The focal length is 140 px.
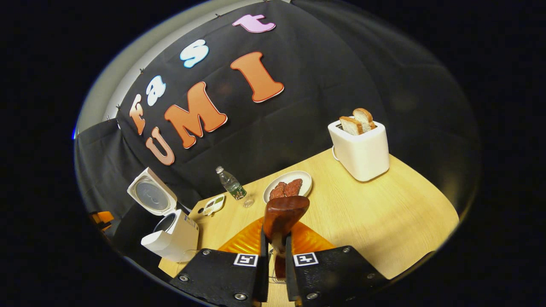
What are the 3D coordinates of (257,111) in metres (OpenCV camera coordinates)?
(-0.080, -0.233, 0.606)

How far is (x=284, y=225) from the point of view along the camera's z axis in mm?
86

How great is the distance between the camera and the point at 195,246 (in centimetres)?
34.8

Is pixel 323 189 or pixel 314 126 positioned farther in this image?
pixel 314 126

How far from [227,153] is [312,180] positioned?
47.1cm

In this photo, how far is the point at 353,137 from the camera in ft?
0.916

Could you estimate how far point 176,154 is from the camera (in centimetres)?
73.0

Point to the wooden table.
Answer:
[384,213]

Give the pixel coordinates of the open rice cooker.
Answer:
[171, 237]

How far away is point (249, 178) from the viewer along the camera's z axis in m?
0.771

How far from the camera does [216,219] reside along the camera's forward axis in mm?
543

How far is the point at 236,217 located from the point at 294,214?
507 mm

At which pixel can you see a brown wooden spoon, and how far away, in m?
(285,212), 0.081 m

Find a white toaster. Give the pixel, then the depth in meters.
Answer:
(361, 149), 0.276 meters

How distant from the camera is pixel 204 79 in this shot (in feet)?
1.738

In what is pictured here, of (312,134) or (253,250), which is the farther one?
(312,134)

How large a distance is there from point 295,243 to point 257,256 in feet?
0.118

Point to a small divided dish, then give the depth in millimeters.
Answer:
(214, 204), 672 millimeters

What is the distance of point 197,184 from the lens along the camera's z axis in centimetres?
82.9

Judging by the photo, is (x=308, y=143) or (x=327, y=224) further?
(x=308, y=143)

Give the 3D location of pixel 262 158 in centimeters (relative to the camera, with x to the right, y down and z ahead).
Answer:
(-5.8, 1.8, 71.0)

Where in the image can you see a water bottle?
[230, 184]

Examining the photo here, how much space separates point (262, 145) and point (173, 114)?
0.584m
